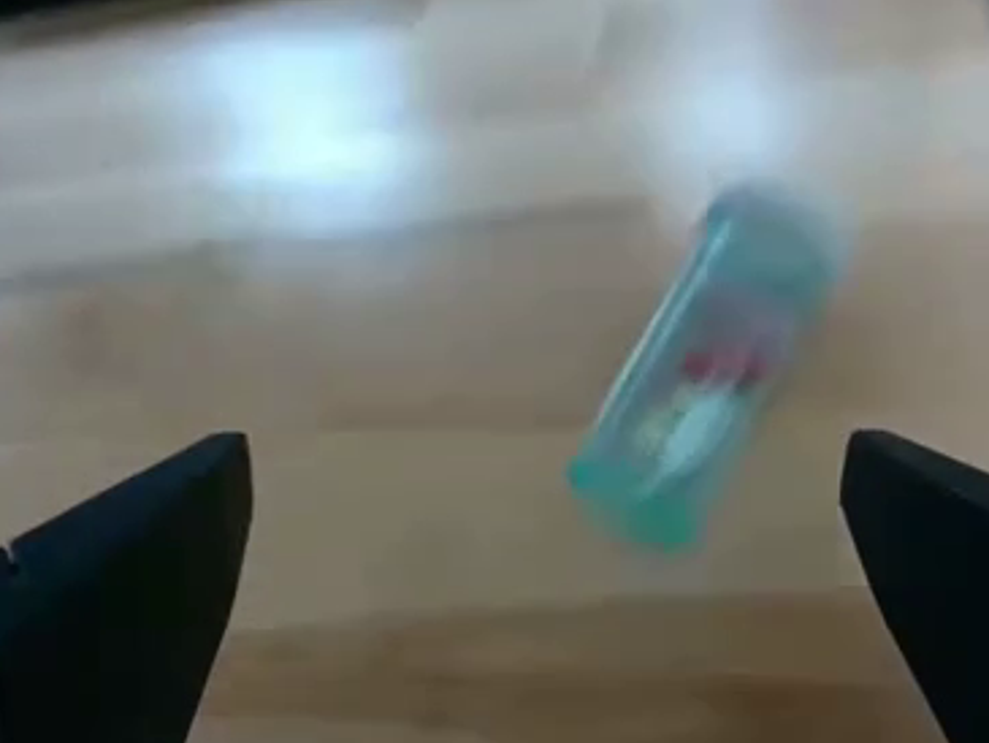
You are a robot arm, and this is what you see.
**Question:** Test: the small green-tinted vial located at (x=703, y=405) width greater than 6 cm?
**Answer:** no

**Question:** Range to the small green-tinted vial located at (x=703, y=405)? Answer in centimetres. Round it.
**Answer:** 15

**Question:** Estimate the distance between the camera and the wooden table located at (x=302, y=174). Answer in centimetres. Round it.
**Answer:** 23

**Question:** Measure the straight-line distance from the small green-tinted vial located at (x=703, y=405) to the wooden table located at (x=302, y=174). Answer in centimetres. Round it.
**Answer:** 13

